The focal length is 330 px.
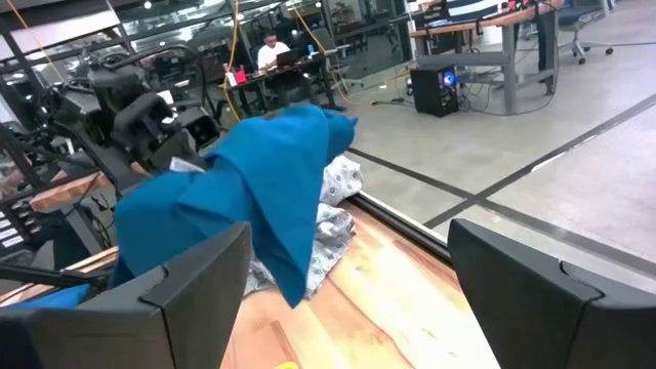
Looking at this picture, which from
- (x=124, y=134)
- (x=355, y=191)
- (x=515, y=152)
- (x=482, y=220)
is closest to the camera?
(x=124, y=134)

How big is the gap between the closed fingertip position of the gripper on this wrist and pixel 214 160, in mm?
308

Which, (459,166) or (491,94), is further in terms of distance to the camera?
(491,94)

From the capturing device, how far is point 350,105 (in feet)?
15.86

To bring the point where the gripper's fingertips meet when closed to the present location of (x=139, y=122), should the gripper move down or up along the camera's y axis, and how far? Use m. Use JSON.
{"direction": "up", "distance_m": 0.092}

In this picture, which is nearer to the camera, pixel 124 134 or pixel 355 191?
pixel 124 134

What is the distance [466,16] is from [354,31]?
2095mm

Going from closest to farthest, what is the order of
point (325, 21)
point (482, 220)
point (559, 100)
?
point (482, 220) < point (559, 100) < point (325, 21)

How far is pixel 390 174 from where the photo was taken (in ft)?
8.77

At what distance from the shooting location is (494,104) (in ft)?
11.00

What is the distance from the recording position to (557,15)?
10.075ft

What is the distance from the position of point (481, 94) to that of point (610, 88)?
1.06 metres

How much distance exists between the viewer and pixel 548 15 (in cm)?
308.7

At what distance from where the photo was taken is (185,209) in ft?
1.10

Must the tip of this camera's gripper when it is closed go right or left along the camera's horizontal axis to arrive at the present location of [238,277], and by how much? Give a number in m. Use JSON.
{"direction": "left", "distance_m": 0.034}

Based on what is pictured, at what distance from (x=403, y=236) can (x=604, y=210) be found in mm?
1742

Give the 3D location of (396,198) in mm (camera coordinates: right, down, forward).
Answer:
(491, 91, 2340)

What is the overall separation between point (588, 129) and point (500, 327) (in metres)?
3.07

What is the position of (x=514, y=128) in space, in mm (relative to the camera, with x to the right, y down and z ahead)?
(1582, -476, 2790)

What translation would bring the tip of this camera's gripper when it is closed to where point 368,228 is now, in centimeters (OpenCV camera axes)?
(6.5, 5.7, 48.5)

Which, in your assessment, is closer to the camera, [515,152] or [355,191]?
[355,191]

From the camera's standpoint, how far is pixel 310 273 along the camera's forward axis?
1.683 ft

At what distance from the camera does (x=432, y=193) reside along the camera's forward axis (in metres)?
2.27

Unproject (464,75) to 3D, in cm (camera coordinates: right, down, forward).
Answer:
(141.5, -111.9, 338.5)

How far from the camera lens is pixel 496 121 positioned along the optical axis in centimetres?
301.2

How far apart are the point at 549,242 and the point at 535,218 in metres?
0.20

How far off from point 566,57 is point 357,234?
14.730ft
